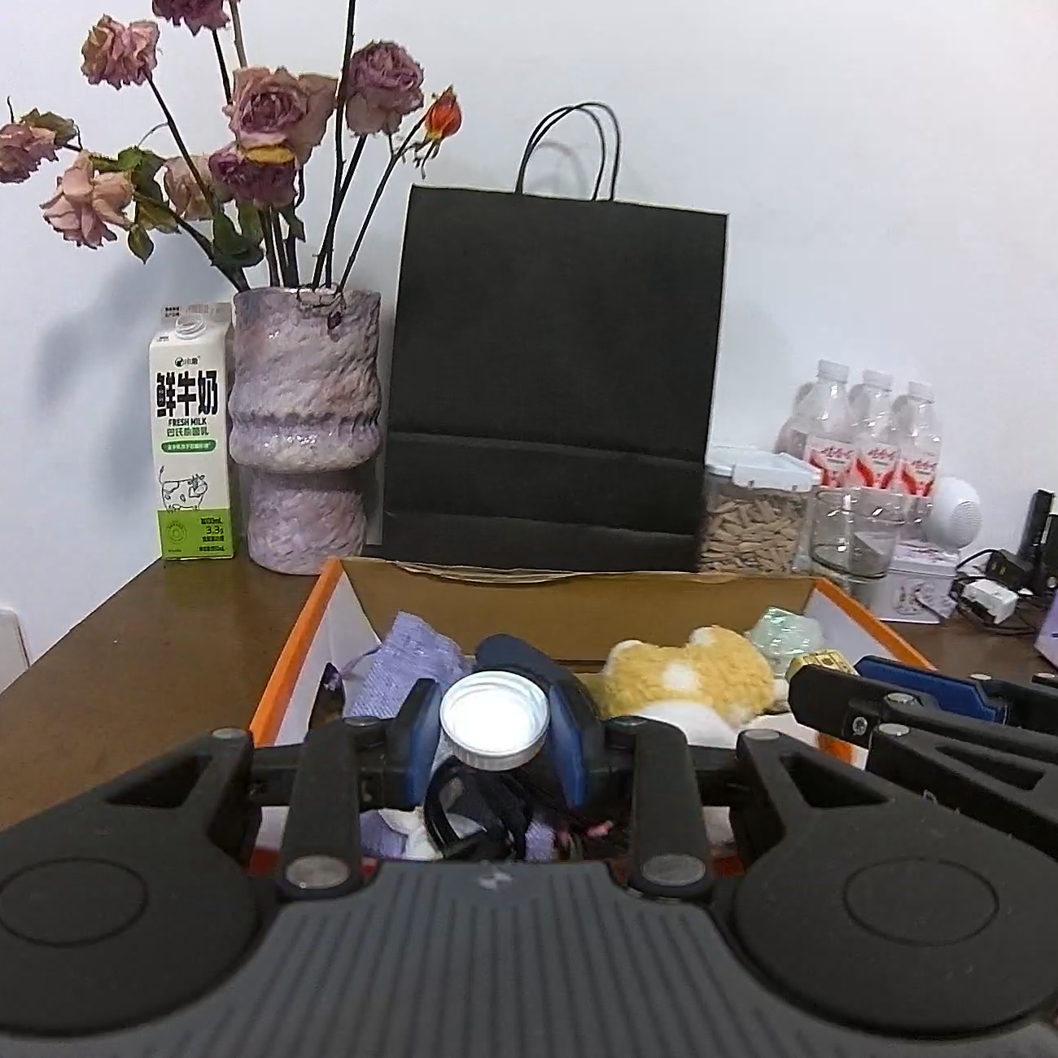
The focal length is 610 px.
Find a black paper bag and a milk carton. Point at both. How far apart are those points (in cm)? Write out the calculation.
Black paper bag: pixel (556, 383), depth ≈ 46.1 cm
Milk carton: pixel (190, 436), depth ≈ 48.7 cm
Difference in the image plane ≈ 32.0 cm
Depth difference = 48.7 - 46.1 = 2.6 cm
Total distance = sqrt(difference in the image plane^2 + depth difference^2) = sqrt(32.0^2 + 2.6^2) = 32.1 cm
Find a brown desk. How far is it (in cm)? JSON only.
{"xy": [120, 676], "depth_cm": 33.7}
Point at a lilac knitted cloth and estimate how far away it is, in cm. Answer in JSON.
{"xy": [409, 652], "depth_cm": 29.6}
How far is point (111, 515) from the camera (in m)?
0.62
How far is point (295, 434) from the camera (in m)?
0.46
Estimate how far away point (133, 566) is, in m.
0.64
